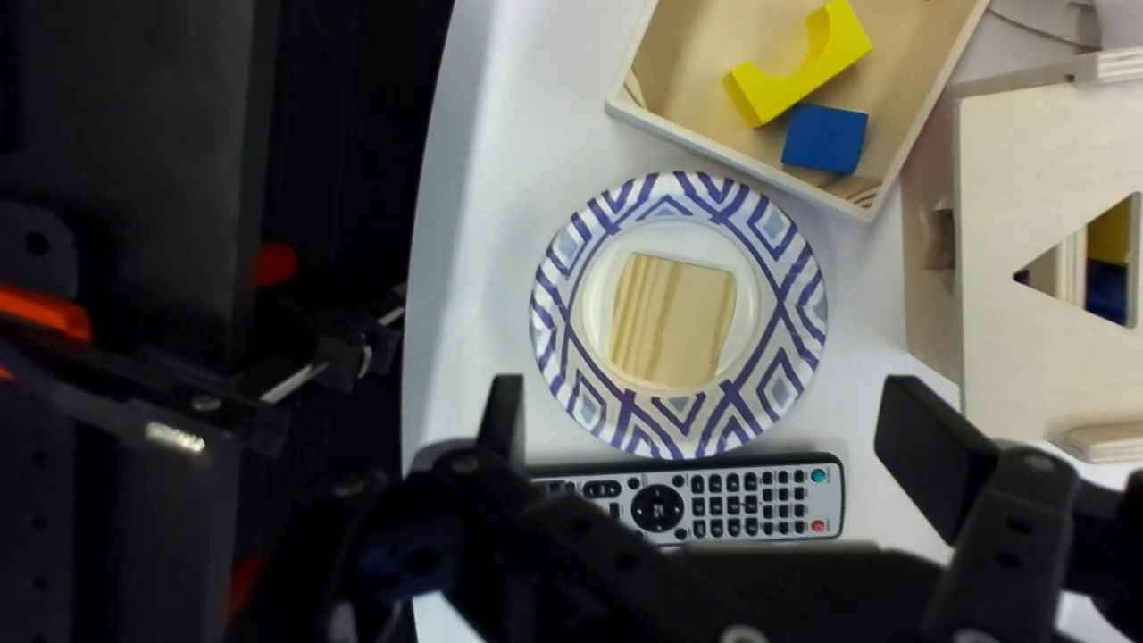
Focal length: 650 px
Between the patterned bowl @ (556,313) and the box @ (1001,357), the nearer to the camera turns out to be the box.
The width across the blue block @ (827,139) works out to 3.7 centimetres.
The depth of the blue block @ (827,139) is 32.2 centimetres.
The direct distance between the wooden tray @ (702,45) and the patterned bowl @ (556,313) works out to 15.5 centimetres.
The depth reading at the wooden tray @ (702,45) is 33.1 centimetres.
